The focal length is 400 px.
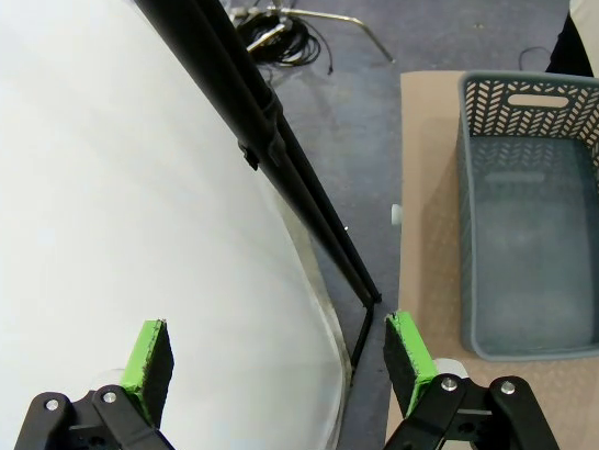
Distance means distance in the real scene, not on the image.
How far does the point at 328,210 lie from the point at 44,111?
394 millimetres

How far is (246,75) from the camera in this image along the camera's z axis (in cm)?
26.6

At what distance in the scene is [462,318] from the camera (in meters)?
0.414

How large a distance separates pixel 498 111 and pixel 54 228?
1.742 ft

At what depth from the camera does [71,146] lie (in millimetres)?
446

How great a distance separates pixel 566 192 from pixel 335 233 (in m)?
0.322

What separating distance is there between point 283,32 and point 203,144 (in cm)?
105.0

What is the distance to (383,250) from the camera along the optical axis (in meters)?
1.390

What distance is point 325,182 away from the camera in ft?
5.034

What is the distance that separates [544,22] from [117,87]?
1.955 m

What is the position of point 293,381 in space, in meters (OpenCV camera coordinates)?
(-0.013, 0.329, 0.795)

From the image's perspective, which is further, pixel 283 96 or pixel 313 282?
pixel 283 96

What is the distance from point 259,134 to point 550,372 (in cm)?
42.1

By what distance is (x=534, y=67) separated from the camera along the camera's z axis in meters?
1.473

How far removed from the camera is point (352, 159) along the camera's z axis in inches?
60.32

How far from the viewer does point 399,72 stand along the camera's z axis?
1602mm

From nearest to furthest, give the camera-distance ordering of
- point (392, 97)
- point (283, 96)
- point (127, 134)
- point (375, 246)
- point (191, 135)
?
point (127, 134) → point (191, 135) → point (375, 246) → point (392, 97) → point (283, 96)

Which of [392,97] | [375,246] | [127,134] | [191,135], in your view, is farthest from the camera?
[392,97]

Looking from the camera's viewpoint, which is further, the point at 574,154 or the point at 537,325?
the point at 574,154

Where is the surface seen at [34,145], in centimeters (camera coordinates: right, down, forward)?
(-30.0, -8.8, 37.4)

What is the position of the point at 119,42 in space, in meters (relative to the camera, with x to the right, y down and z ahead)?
(-0.409, -0.410, 0.769)

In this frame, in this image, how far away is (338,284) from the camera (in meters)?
1.434

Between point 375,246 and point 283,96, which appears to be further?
point 283,96
